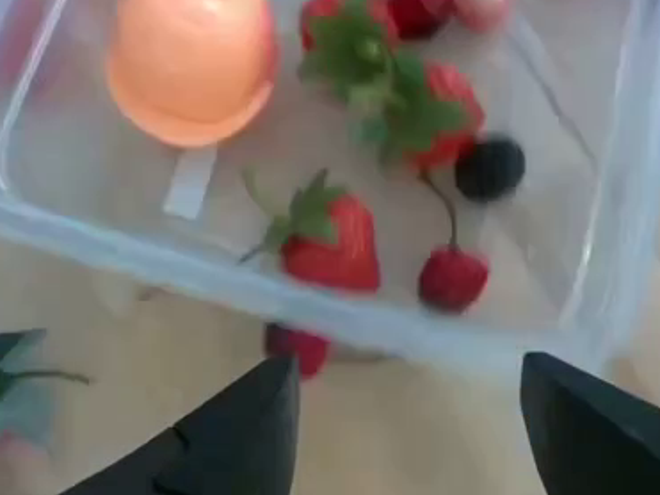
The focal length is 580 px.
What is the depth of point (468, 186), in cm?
20.6
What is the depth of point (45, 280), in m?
0.195
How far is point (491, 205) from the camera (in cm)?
21.3
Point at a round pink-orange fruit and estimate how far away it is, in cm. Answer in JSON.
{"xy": [187, 48], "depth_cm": 16.4}
